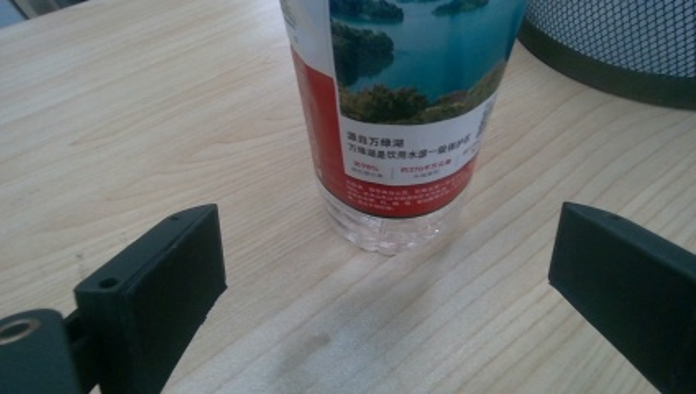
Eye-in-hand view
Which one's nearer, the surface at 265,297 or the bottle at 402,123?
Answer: The bottle at 402,123.
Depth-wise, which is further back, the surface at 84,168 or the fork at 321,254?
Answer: Fork not found.
